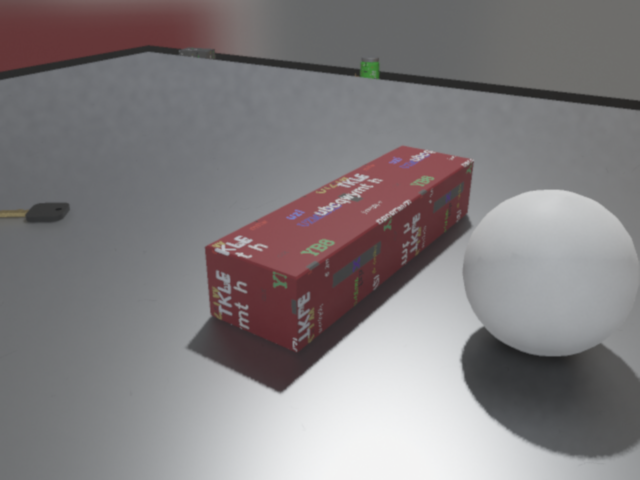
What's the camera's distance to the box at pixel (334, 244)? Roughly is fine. 27 cm
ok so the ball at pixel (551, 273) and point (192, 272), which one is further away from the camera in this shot Point (192, 272)
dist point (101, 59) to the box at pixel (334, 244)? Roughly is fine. 560 cm
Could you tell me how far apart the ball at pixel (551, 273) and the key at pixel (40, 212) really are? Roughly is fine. 30 cm
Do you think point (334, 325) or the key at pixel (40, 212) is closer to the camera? Point (334, 325)
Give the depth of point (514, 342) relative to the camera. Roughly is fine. 24 cm
